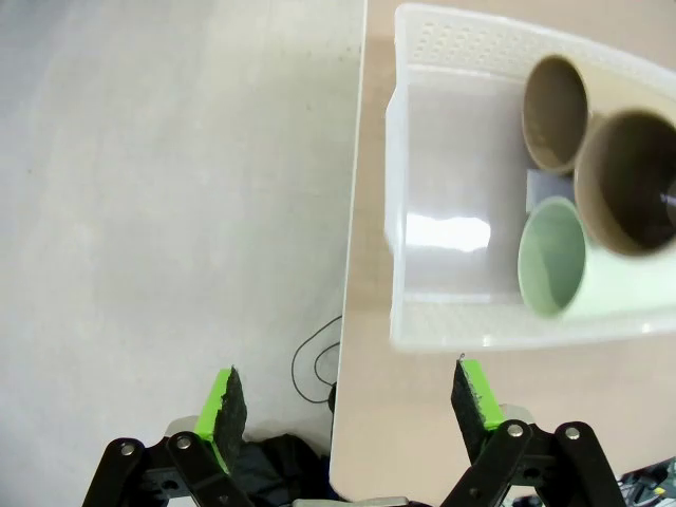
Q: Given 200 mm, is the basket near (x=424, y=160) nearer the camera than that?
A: no
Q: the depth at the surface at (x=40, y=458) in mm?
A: 1309 mm
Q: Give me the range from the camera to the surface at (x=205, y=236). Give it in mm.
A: 1153 mm
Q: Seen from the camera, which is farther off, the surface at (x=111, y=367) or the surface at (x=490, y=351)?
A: the surface at (x=111, y=367)
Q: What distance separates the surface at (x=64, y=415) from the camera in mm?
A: 1263 mm
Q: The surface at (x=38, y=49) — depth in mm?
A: 1038 mm
